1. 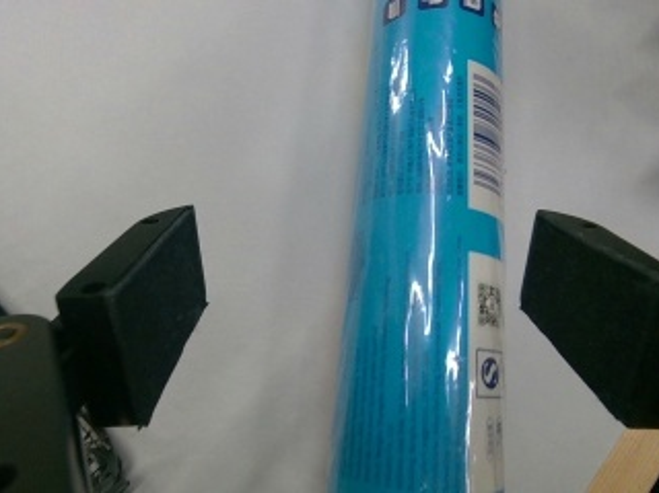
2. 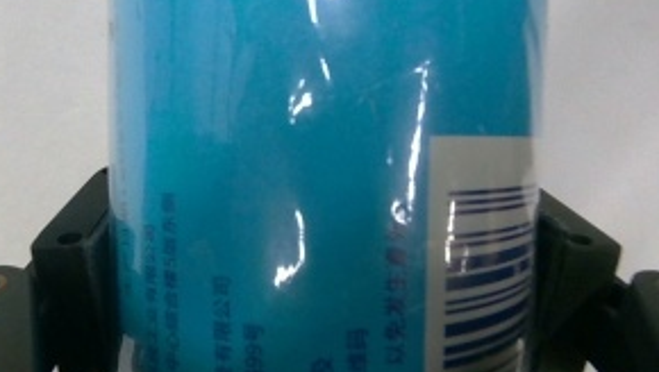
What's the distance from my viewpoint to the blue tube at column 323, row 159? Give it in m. 0.058 m.
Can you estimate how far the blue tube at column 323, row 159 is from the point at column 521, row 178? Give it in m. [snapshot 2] 0.028 m.
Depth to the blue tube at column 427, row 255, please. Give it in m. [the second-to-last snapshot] 0.150 m.
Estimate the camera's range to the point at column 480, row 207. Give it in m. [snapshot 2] 0.064 m.
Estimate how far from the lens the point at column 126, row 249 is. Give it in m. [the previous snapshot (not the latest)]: 0.082 m.
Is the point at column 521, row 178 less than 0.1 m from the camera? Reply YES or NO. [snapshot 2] YES.
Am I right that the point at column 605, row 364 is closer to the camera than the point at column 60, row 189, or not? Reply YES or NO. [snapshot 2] YES.
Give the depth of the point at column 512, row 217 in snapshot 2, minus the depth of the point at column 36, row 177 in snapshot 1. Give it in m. -0.142 m.
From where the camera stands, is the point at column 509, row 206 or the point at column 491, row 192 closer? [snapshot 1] The point at column 491, row 192.
